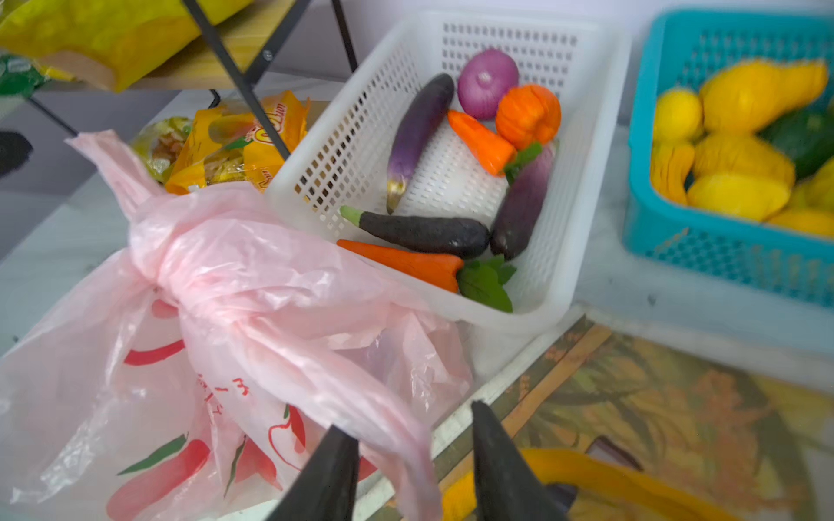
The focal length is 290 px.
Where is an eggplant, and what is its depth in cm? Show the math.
Position in the image: (432, 100)
Opposite edges: (396, 132), (424, 146)
Size in pixels = √((424 − 396)² + (146 − 132)²) = 31 px
True size ≈ 4.0 cm
Distance = focal length × true size ÷ size in pixels = 290 × 4.0 ÷ 31 = 37.4 cm
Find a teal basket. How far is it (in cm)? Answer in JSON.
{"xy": [754, 254], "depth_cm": 21.8}
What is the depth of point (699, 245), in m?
0.24
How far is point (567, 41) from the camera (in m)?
0.33
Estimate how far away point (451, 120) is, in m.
0.39
